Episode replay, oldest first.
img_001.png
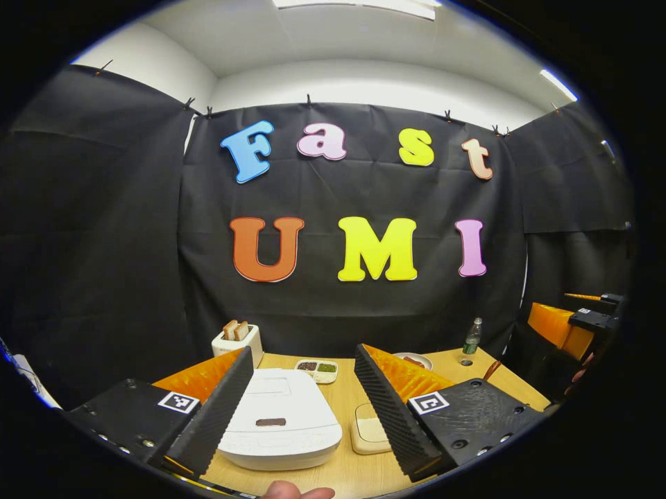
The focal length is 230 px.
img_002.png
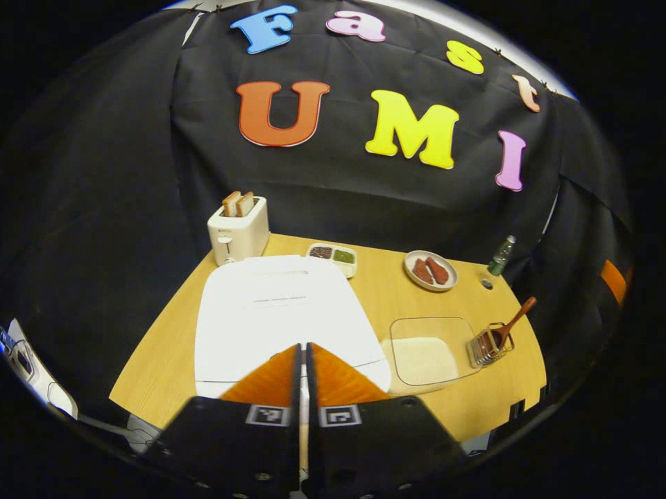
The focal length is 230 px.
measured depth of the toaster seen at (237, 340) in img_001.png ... 58 centimetres.
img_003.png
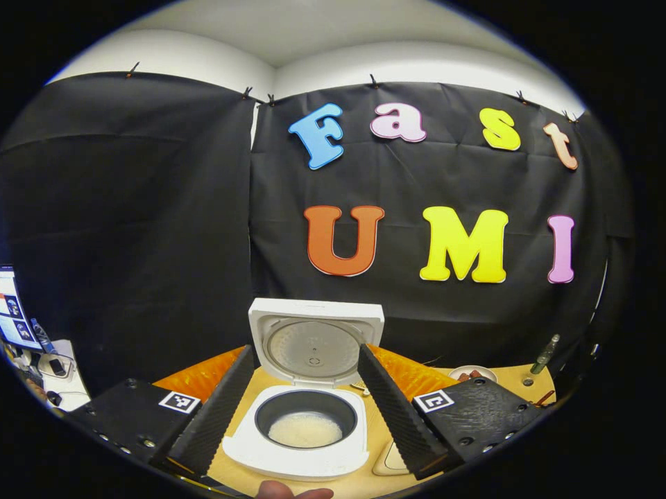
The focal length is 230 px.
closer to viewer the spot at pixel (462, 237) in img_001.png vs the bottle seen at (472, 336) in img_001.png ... The bottle seen at (472, 336) in img_001.png.
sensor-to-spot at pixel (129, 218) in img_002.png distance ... 50 centimetres.
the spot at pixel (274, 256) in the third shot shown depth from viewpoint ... 91 centimetres.
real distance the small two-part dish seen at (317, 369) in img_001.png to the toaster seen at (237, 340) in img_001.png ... 29 centimetres.
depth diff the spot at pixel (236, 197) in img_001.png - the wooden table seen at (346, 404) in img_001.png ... 42 centimetres.
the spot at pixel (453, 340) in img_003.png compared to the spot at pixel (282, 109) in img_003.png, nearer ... The spot at pixel (453, 340) in img_003.png.
